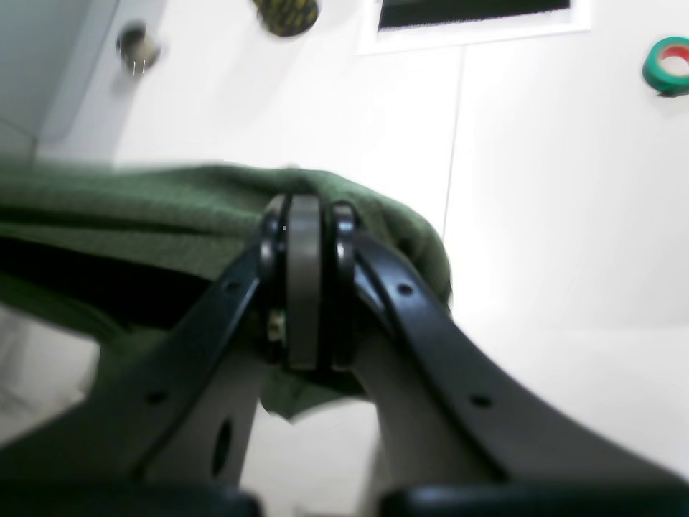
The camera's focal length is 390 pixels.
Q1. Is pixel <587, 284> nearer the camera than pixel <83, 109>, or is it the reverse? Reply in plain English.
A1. In this photo, of pixel <587, 284> and pixel <83, 109>, the one closer to the camera is pixel <587, 284>.

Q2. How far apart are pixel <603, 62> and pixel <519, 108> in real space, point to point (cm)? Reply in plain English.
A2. The real-world distance between pixel <603, 62> and pixel <519, 108> is approximately 9.3 cm.

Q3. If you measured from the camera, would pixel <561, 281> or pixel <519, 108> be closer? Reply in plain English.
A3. Comparing how far pixel <561, 281> and pixel <519, 108> are from the camera, the nearer is pixel <561, 281>.

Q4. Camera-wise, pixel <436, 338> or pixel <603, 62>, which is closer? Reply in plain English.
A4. Comparing pixel <436, 338> and pixel <603, 62>, the smaller distance from the camera belongs to pixel <436, 338>.

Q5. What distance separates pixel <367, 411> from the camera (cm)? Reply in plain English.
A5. The depth of pixel <367, 411> is 36.9 cm.

